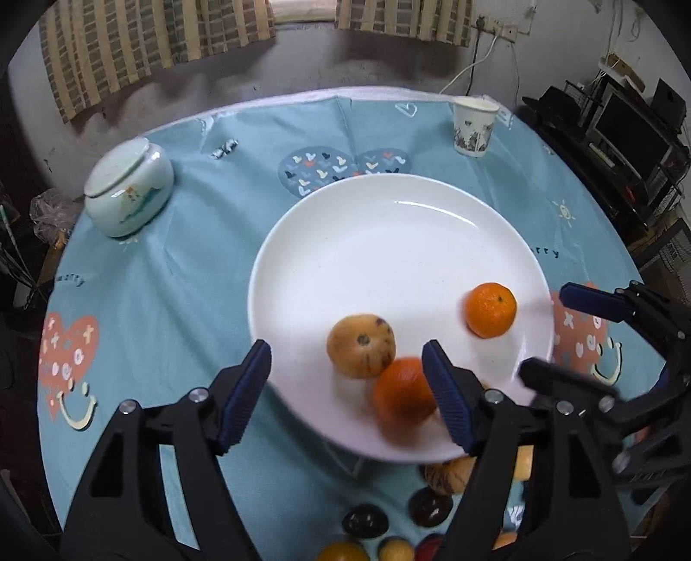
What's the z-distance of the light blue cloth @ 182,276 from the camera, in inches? That's 8.7 inches.
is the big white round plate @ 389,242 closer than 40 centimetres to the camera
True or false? True.
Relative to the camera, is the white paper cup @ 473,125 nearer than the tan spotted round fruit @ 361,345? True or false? False.
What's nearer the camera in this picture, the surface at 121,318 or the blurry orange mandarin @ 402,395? The closer one is the blurry orange mandarin @ 402,395.
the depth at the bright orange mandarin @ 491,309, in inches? Maybe 6.9 inches.
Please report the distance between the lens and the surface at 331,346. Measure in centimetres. 16.6 centimetres from the camera.
